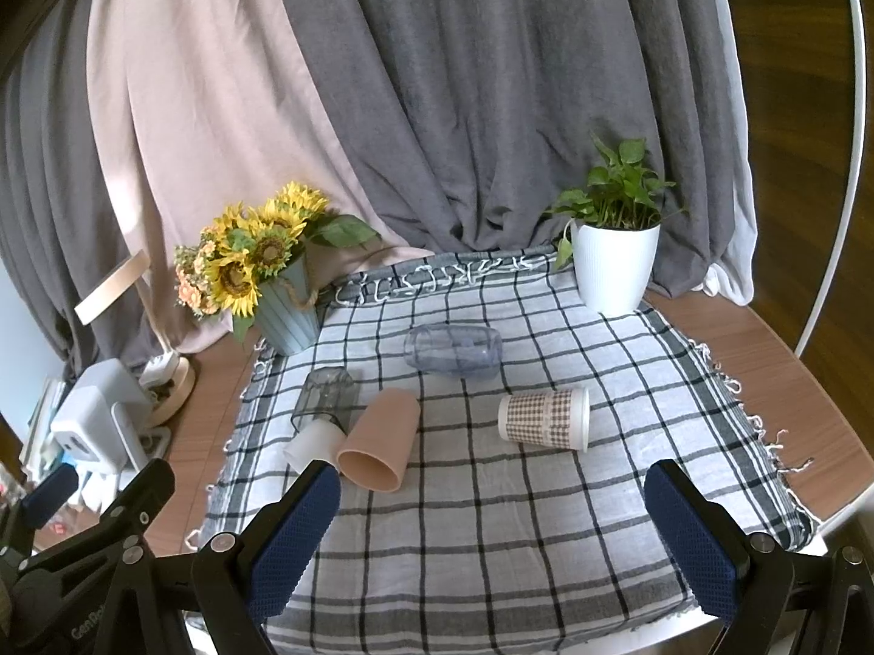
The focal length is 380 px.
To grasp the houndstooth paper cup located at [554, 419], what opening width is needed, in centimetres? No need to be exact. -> 6 centimetres
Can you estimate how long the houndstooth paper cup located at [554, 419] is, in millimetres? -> 94 millimetres
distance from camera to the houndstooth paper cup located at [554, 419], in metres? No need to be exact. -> 0.37 metres
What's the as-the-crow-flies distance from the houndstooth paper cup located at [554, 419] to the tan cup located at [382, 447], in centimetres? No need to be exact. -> 17 centimetres
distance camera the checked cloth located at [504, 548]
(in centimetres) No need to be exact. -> 32 centimetres
